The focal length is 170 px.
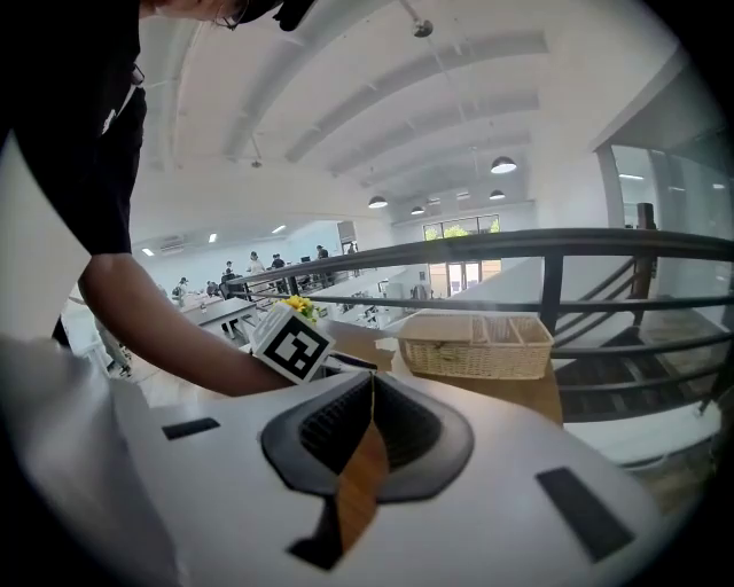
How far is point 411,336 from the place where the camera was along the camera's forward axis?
351mm

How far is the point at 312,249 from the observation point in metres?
5.618

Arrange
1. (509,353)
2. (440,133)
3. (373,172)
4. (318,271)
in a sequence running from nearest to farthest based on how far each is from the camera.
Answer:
(509,353)
(318,271)
(440,133)
(373,172)

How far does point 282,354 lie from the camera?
0.539ft

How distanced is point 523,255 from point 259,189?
183.43 inches

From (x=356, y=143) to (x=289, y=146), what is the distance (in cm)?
156.4

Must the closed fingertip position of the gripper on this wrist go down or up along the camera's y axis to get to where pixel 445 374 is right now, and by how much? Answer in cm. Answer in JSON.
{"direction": "down", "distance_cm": 13.7}

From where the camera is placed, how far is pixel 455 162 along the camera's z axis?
4247 millimetres

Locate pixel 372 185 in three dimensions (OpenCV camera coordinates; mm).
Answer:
(-7, -3712, 5661)

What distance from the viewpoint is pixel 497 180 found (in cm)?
418.1

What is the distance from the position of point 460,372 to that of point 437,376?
52 mm

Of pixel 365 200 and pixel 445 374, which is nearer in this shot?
pixel 445 374

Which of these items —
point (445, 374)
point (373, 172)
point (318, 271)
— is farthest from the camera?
point (373, 172)

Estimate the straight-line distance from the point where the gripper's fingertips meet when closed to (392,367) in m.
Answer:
0.337

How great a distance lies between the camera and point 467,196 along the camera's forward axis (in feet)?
16.143

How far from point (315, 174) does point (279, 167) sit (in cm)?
107.3

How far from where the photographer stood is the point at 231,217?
9.424ft

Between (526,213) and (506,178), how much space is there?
125.9 centimetres

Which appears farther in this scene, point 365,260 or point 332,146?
point 332,146

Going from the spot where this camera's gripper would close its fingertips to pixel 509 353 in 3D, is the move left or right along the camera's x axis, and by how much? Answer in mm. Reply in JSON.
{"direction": "right", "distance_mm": 269}

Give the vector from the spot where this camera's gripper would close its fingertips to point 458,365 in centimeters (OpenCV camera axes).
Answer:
(18.7, 10.7, 21.7)

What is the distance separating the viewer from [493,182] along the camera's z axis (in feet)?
14.058

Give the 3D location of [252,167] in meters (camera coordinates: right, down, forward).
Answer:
(-2.708, -2.741, 2.987)

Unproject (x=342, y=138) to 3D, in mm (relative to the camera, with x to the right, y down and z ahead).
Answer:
(-681, -3419, 3166)

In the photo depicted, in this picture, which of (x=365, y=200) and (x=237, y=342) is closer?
(x=237, y=342)

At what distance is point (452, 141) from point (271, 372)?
540.4cm

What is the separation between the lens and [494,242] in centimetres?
44.0
